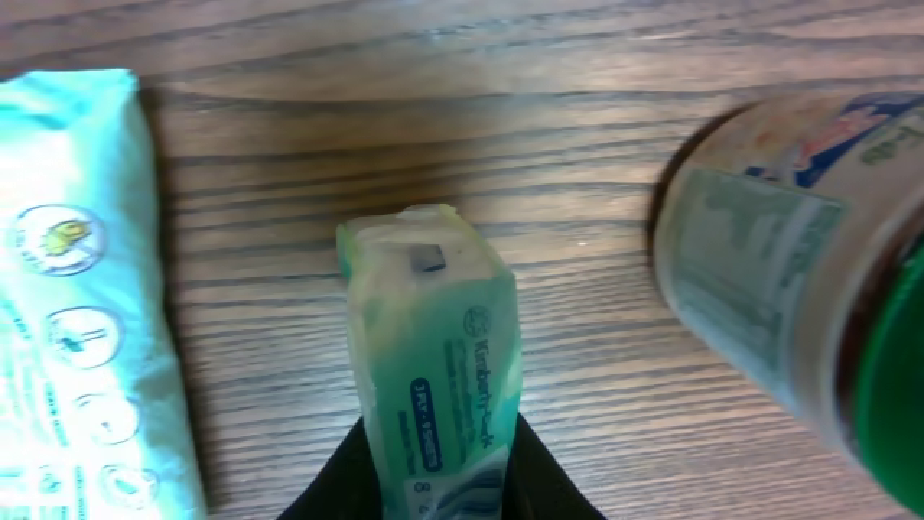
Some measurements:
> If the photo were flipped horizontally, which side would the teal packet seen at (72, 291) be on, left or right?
right
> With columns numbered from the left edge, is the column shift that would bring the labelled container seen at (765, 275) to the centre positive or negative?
negative
